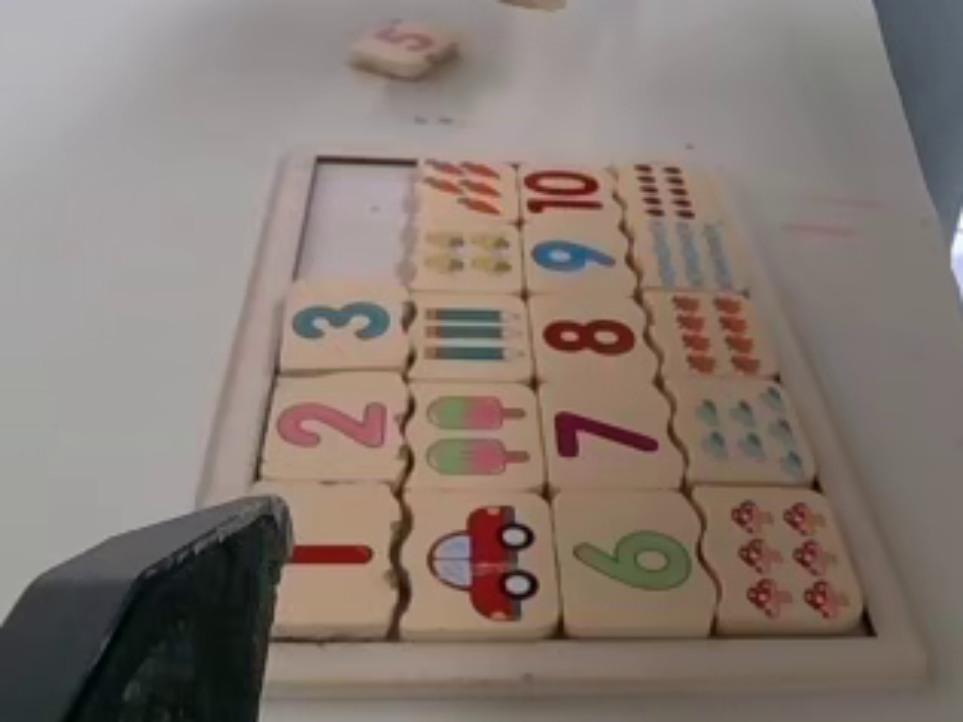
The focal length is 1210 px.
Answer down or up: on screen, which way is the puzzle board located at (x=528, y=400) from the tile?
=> up
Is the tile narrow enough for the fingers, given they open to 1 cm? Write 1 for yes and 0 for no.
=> 0
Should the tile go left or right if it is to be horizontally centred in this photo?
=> left
